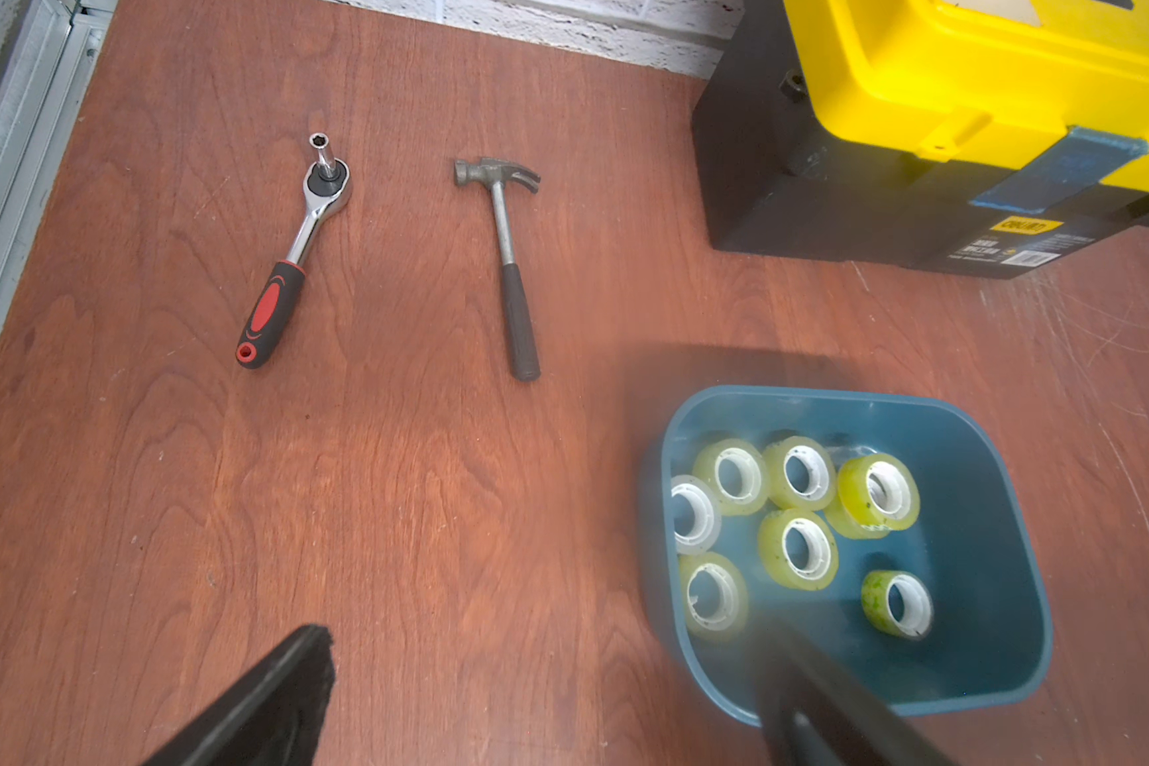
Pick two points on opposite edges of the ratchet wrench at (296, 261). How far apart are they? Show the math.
Real span ~ 14.2 cm
Endpoints: (260, 365), (333, 157)
Span in the image = sqrt((333 - 260)**2 + (365 - 157)**2) = 220 px
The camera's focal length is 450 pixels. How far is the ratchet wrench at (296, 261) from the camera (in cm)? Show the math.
Depth = focal length * real span / span in the image = 450 * 14.2 / 220 = 29.0 cm
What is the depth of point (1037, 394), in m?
0.41
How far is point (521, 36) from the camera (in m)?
0.43
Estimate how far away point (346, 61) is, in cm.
36.7
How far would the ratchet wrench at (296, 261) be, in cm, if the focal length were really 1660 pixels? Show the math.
Depth = focal length * real span / span in the image = 1660 * 14.2 / 220 = 107.1 cm
